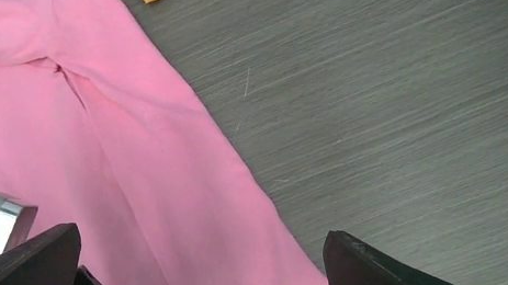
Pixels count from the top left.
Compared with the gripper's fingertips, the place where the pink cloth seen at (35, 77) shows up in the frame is higher.
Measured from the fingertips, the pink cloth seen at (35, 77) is 32.3 cm away.
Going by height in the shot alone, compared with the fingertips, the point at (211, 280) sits lower.
